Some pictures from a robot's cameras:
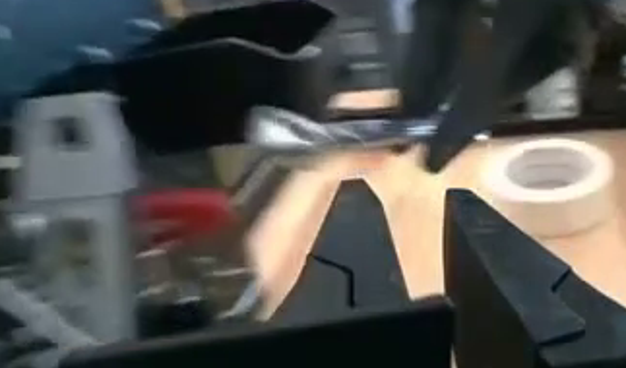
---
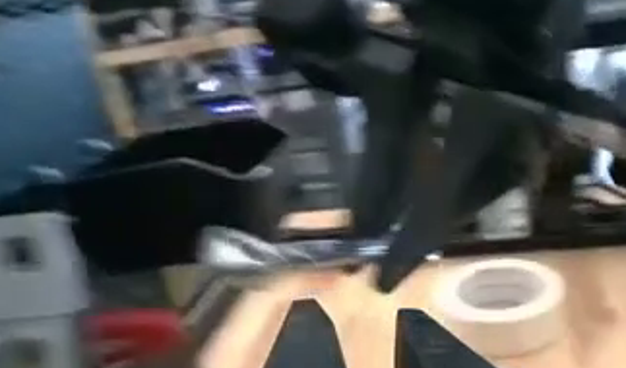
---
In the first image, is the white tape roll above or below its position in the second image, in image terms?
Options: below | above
above

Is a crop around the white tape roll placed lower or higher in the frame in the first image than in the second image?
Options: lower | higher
higher

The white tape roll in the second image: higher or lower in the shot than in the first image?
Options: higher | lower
lower

